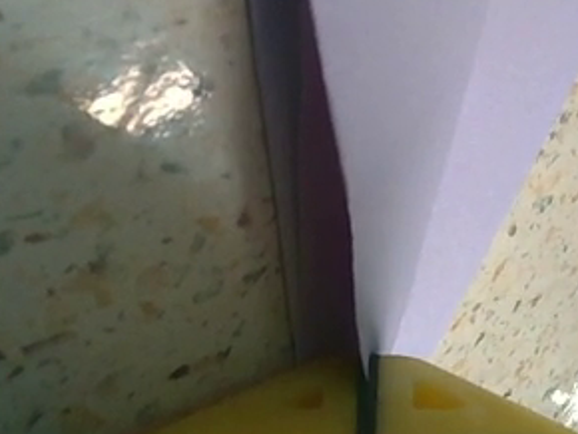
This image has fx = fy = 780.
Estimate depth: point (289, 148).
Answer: about 0.074 meters
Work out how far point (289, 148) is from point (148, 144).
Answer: about 0.016 meters
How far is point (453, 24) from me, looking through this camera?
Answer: about 0.082 meters
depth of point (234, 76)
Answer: about 0.065 meters
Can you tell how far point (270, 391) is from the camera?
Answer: about 0.084 meters
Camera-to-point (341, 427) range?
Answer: about 0.076 meters
